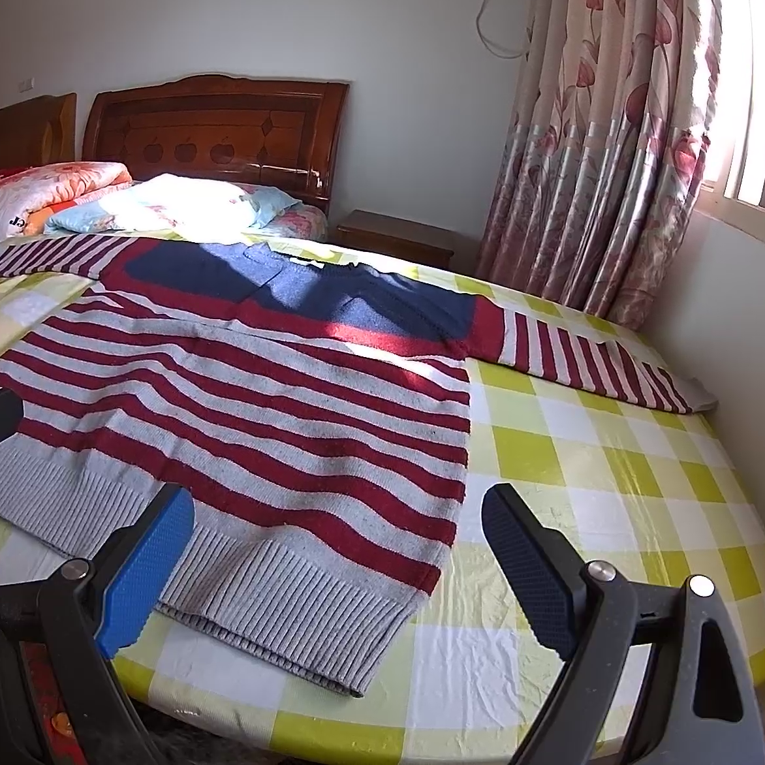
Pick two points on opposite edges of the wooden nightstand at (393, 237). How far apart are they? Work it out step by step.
Physical span ≈ 46.8 cm
Edge pixels: (337, 225), (454, 251)
Apparent span = √((454 − 337)² + (251 − 225)²) = 120 px
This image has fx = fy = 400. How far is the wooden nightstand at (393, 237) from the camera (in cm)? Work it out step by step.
Depth = focal length × physical span / apparent span = 400 × 46.8 / 120 = 156.0 cm
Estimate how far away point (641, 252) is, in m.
0.484
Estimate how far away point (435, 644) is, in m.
0.159
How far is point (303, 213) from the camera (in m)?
1.541
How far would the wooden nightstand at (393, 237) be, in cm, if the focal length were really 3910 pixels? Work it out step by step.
Depth = focal length × physical span / apparent span = 3910 × 46.8 / 120 = 1524.9 cm
